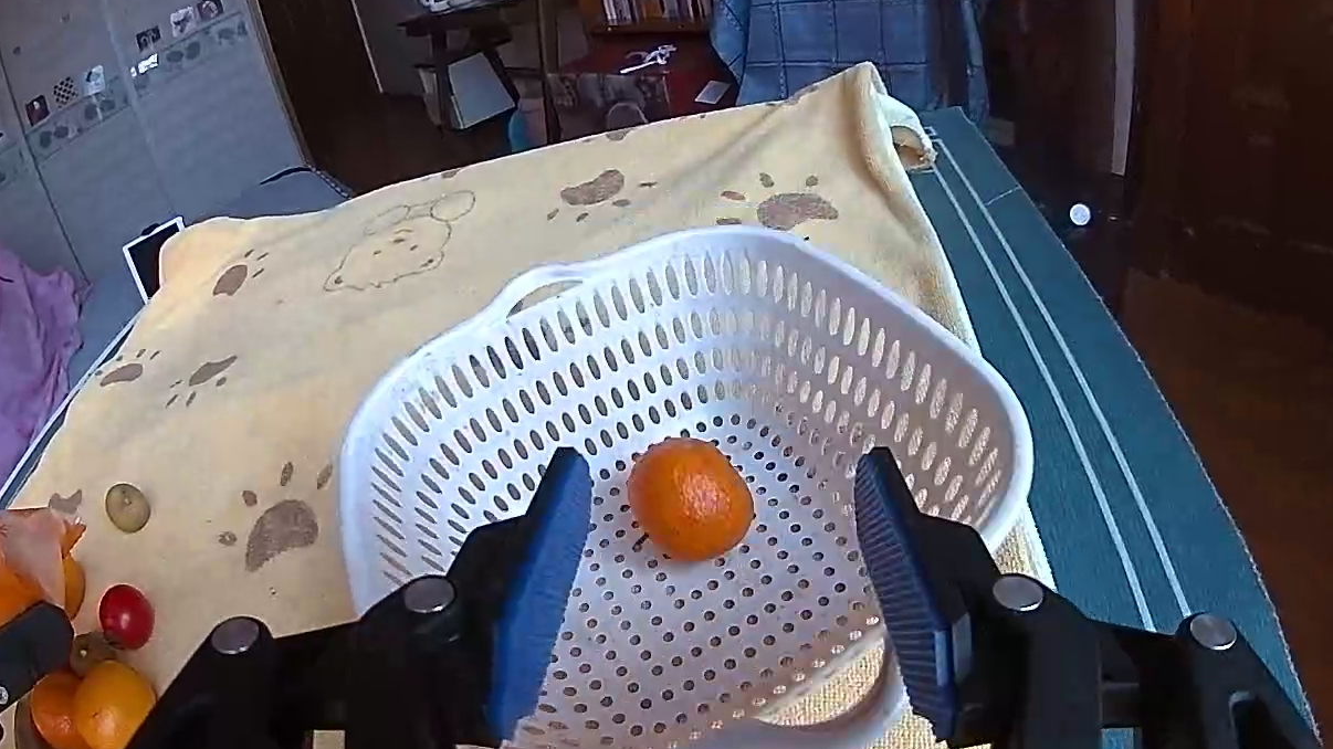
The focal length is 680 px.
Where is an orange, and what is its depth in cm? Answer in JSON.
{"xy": [691, 497], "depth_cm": 20.3}
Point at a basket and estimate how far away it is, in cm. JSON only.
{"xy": [460, 410], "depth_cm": 21.9}
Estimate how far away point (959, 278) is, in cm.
31.7
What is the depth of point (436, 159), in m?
3.083
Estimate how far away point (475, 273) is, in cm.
38.5
